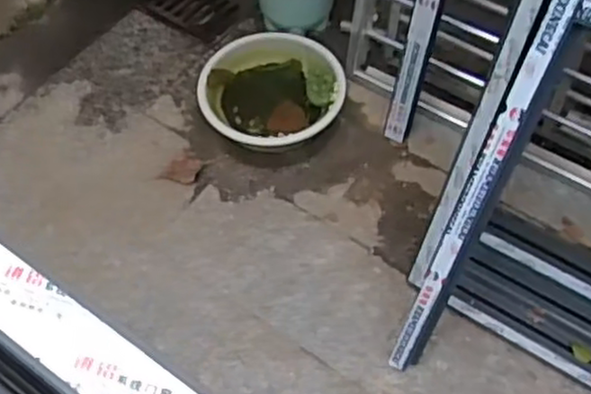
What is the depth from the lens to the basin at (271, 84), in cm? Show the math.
Edge pixels: (196, 91), (346, 91)
Actual size across the line of sight ≈ 39.0 cm
Size in the image = 346 - 196 = 150 px
Focal length ≈ 710 px
Distance from the camera = focal length * actual size / size in the image = 710 * 39.0 / 150 = 184.6 cm
